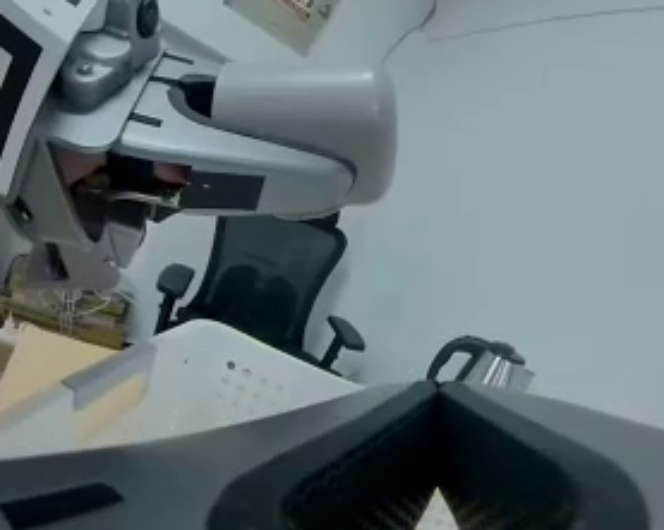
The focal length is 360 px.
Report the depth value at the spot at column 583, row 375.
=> Roughly 0.73 metres.
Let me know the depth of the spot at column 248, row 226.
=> Roughly 1.44 metres.
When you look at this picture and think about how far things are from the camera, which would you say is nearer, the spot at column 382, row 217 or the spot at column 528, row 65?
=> The spot at column 528, row 65.
